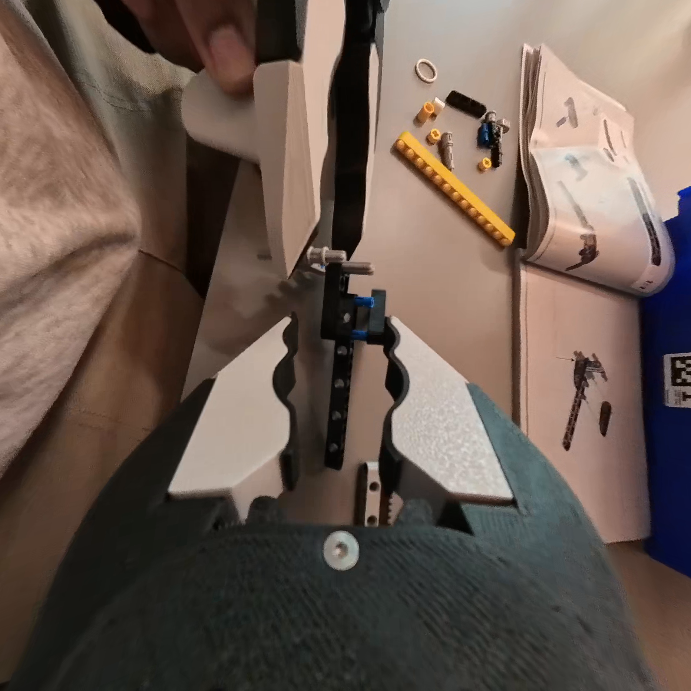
From this vantage point, how far off is the spot at (502, 473)? Roughly is fine. -> 7 centimeters
How much distance separates the camera from the spot at (178, 191)? Roughly is fine. -> 16 centimeters
How far is the spot at (182, 479) from where the picture was taken? Roughly is fine. -> 6 centimeters
how far away is the spot at (178, 191) from the spot at (568, 442)
Roughly is fine. -> 29 centimeters
please estimate depth for the spot at (587, 369)
Roughly is fine. -> 22 centimeters
Give the 3D distance separating the spot at (587, 369) and the spot at (502, 473). Roughly is fine. -> 21 centimeters
